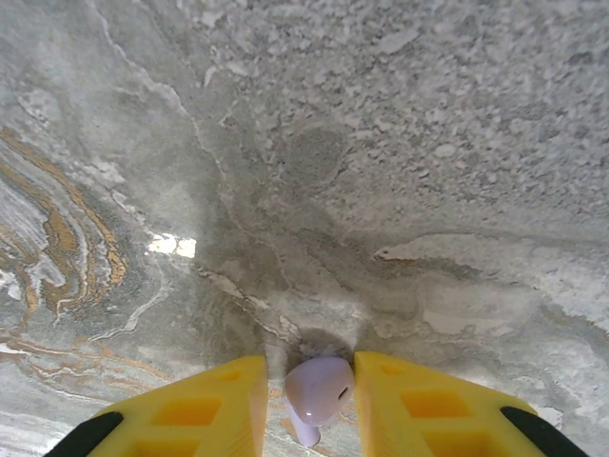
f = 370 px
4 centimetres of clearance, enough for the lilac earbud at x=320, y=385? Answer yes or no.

Yes

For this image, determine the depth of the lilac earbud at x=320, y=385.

3.4 inches

